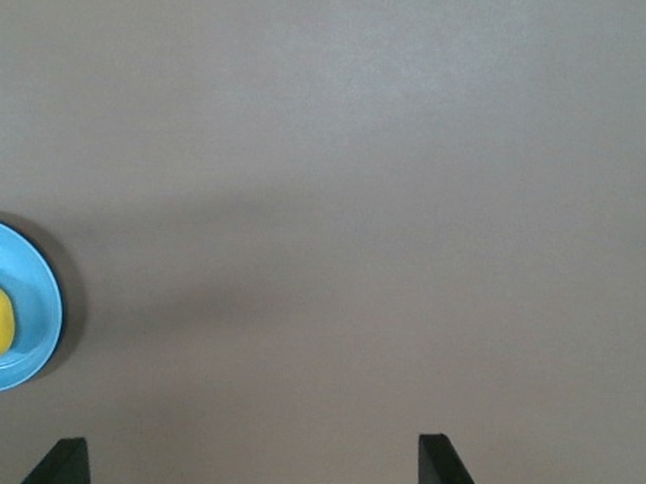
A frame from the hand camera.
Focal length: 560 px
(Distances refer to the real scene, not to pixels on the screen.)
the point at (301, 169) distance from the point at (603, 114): 31.0 centimeters
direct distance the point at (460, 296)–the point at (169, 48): 39.7 centimeters
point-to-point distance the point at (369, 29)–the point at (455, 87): 10.4 centimeters
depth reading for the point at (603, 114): 57.6 centimeters
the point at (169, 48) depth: 54.8 centimeters
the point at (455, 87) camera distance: 56.5 centimeters
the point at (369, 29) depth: 55.1 centimeters
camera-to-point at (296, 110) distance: 56.5 centimeters
